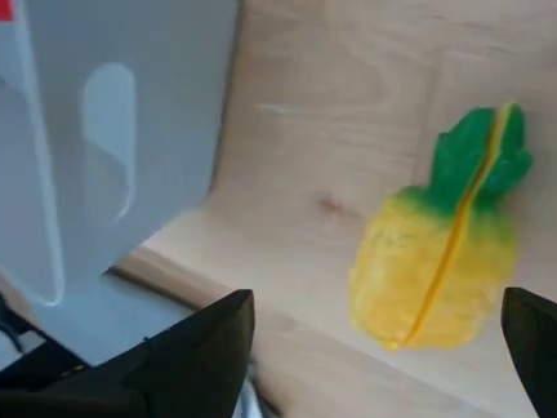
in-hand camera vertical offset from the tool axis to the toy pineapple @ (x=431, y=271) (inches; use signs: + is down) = -0.1
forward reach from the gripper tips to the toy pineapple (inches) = 0.6
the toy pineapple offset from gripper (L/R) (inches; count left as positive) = -0.6
